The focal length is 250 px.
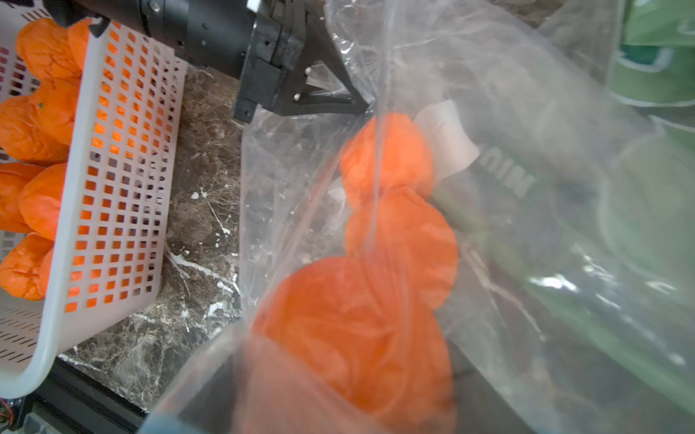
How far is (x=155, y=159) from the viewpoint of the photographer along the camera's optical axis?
0.803ft

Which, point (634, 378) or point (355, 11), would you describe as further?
point (355, 11)

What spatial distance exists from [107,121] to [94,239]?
0.09 metres

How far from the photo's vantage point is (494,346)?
0.617 ft

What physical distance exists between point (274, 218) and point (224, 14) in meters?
0.15

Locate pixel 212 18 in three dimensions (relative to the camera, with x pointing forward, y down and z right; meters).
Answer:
(0.147, -0.111, -0.081)

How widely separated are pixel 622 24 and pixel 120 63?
15.55 inches

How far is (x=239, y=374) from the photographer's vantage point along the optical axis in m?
0.08

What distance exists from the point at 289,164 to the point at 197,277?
0.15 m

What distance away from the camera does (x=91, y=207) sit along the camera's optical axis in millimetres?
183

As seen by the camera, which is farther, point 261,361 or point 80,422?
point 80,422

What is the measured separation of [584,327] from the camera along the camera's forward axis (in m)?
0.18

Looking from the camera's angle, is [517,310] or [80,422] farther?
[80,422]

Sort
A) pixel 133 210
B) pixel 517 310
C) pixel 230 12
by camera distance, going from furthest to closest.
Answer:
pixel 133 210 > pixel 517 310 > pixel 230 12

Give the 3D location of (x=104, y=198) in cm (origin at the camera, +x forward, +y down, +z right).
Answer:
(19.6, -1.3, -19.5)

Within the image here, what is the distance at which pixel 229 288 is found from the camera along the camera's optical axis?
0.25 metres

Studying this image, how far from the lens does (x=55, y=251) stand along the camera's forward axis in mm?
161

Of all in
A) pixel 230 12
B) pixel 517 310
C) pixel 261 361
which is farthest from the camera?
pixel 517 310

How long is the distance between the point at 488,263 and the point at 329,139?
17.1 cm

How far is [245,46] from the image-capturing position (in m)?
0.16

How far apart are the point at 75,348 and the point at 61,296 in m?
0.21

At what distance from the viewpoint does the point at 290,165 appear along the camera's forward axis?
247mm

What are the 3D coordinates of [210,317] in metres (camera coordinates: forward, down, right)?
(0.252, 0.096, -0.140)
